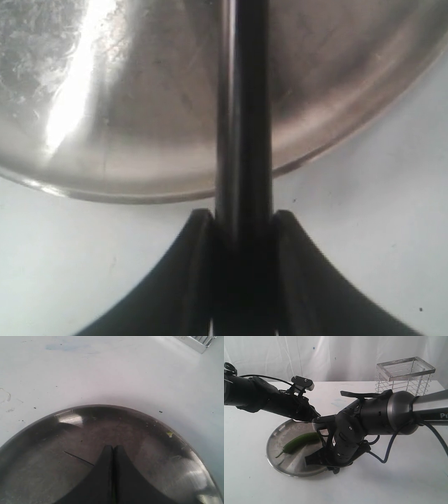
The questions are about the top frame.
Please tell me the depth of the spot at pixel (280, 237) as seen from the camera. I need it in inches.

around 4.1 inches

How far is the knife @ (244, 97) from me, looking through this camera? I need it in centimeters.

around 11.7 centimeters

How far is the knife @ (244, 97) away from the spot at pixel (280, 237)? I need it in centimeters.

around 4.1 centimeters

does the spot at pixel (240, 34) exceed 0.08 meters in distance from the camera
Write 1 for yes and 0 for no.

1

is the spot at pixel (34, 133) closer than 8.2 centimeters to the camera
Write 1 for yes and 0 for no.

0

